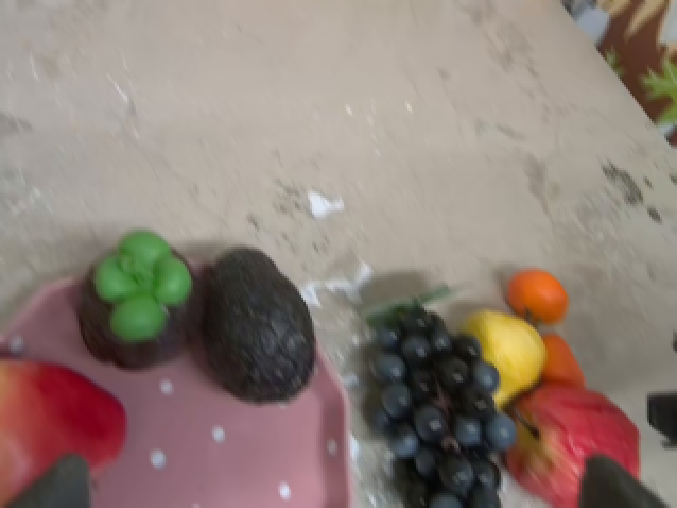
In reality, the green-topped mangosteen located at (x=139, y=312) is 2.3 in wide.
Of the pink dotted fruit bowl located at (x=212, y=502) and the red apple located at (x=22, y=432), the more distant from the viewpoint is the pink dotted fruit bowl.
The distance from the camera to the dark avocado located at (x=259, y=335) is 9.5 in.
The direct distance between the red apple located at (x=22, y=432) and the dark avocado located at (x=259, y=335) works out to 3.9 in.
